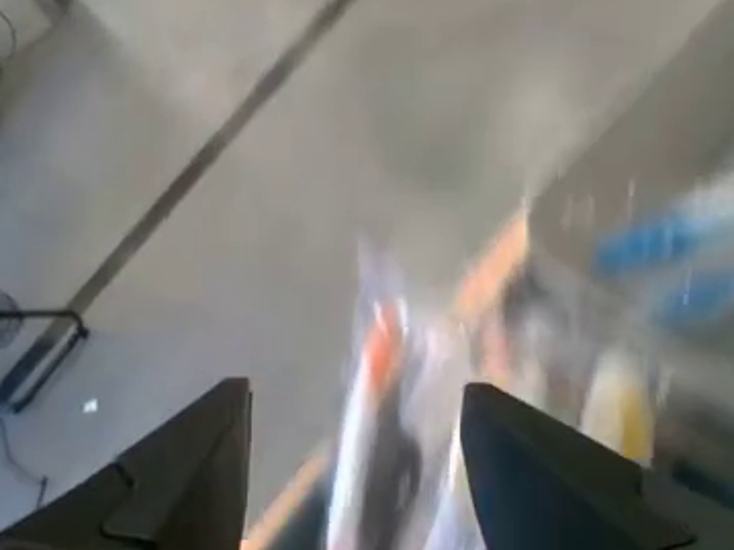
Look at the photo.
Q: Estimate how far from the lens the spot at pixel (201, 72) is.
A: 6.4 ft
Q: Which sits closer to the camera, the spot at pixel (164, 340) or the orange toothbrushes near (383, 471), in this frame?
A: the orange toothbrushes near (383, 471)
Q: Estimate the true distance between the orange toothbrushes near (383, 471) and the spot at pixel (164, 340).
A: 4.6 ft
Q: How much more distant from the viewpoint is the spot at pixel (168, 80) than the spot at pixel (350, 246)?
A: 1.9 ft
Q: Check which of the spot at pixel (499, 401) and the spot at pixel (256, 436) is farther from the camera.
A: the spot at pixel (256, 436)
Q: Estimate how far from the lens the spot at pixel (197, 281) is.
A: 5.1 ft
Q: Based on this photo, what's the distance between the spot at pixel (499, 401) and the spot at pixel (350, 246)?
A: 4.3 ft
